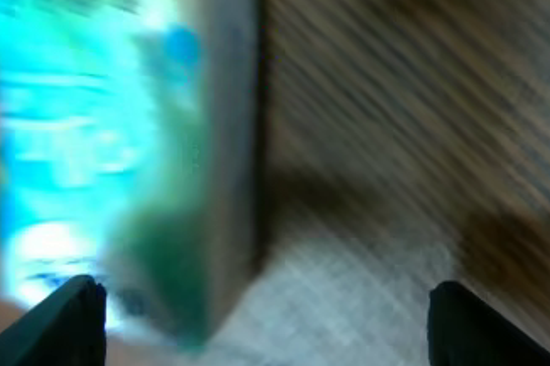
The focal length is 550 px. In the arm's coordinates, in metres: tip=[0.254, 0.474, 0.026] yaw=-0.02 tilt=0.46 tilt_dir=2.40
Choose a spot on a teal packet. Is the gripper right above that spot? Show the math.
Teal packet: at (113, 36)
Spot straight below the gripper: (319, 255)
Gap right in the picture ≈ -0.027 m
Gap up in the picture ≈ 0.046 m
Picture right, in the arm's axes = (cos(yaw), sin(yaw)) = (cos(-0.02), sin(-0.02)) = (1.000, -0.020)
Picture up, in the arm's axes = (-sin(yaw), cos(yaw)) = (0.020, 1.000)
Move = gap right · picture right + gap up · picture up = -0.027 · (1.000, -0.020) + 0.046 · (0.020, 1.000) = (-0.026, 0.047) m
Goal = tip + move = (0.254, 0.474) + (-0.026, 0.047) = (0.228, 0.521) m
Distance to move = √((-0.026)² + 0.047²) = 0.054 m
Lined up (within 0.02 m)? 0.054 ≥ 0.02, so no
